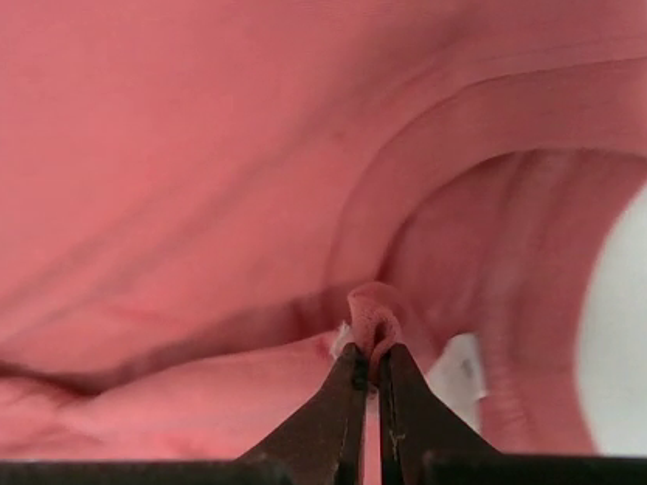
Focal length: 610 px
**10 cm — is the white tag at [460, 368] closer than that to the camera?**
No

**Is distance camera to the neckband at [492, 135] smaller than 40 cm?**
Yes

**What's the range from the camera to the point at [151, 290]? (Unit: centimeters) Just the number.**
25.9

